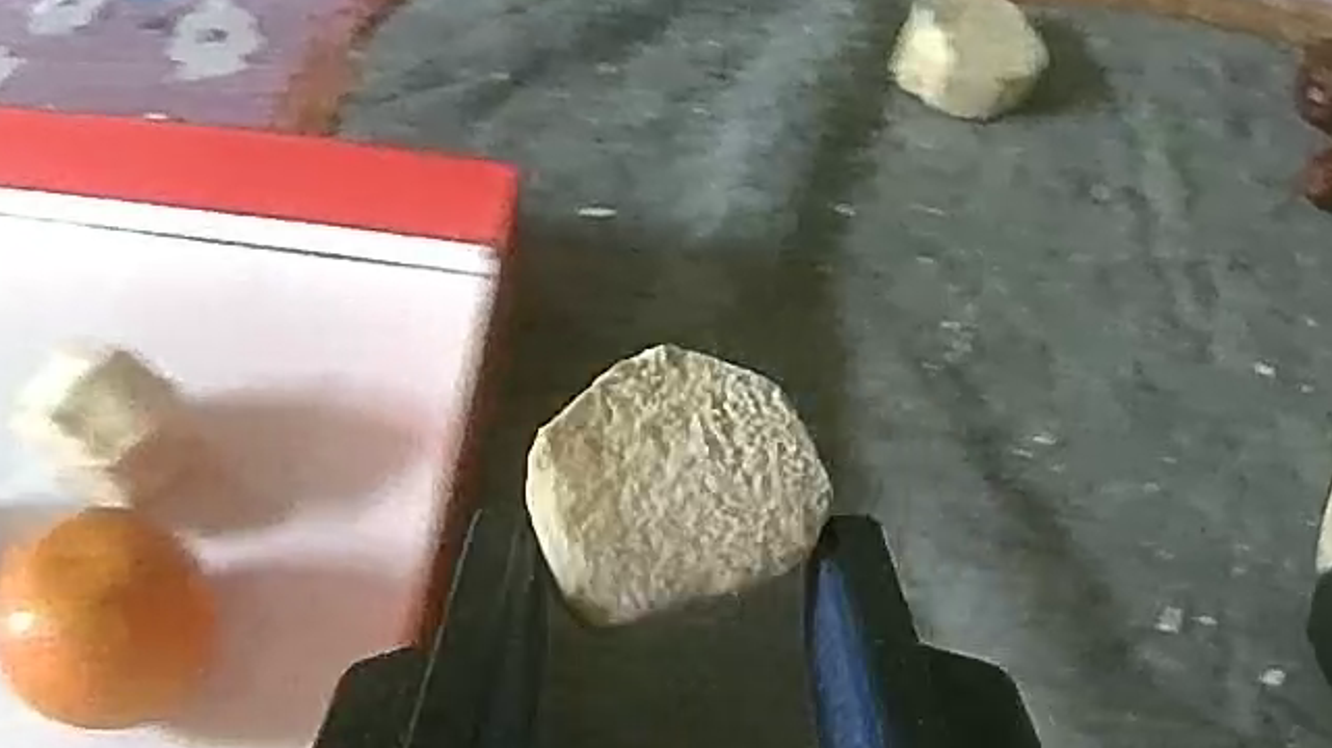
With the red-rimmed white tray at (352, 194) as the fixed target, is the beige lumpy chunk moved down or up in the image?
1. down
2. up
2

Is the beige lumpy chunk less than 4 cm wide?
1. Yes
2. No
1

Hey, can you tell me whether the red-rimmed white tray at (352, 194) is closer to the camera or farther from it than the beige lumpy chunk?
1. farther
2. closer
1

Which way along the image's horizontal axis does the beige lumpy chunk need to go to meet the red-rimmed white tray at (352, 194)? Choose left or right.
1. left
2. right
1

